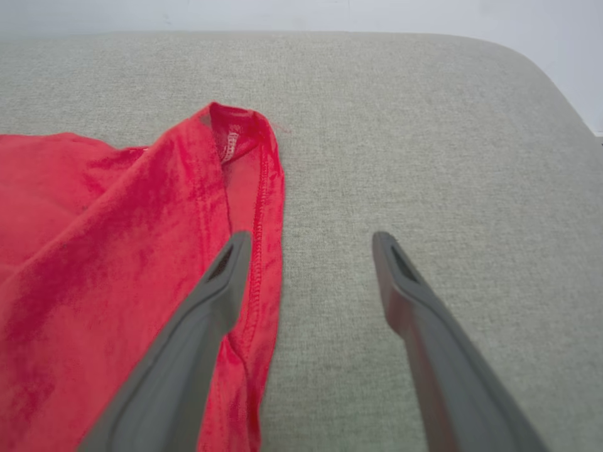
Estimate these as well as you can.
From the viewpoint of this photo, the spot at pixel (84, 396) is thirteen centimetres away.
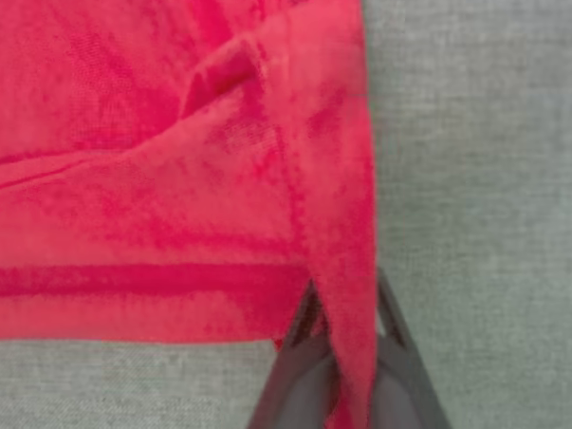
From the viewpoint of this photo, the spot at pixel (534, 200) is eleven centimetres away.
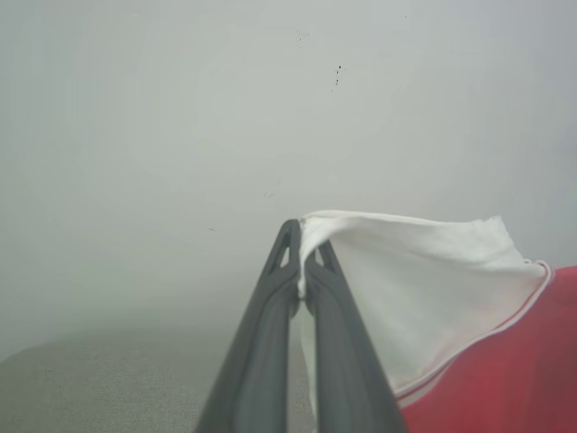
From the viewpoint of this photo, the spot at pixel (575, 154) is sixty-three centimetres away.
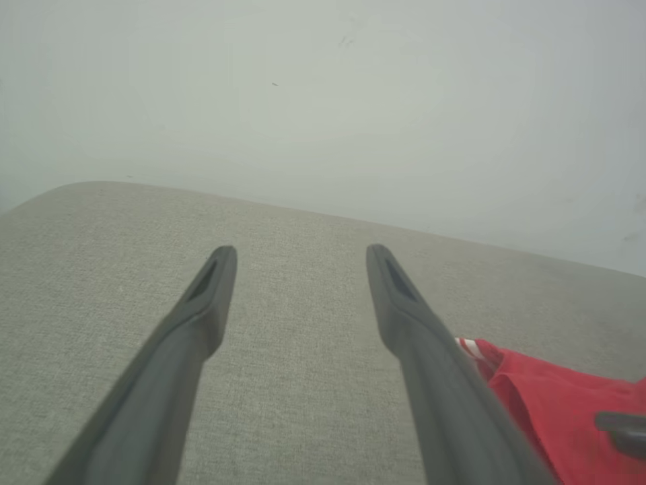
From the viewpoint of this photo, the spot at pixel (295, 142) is sixty-three centimetres away.
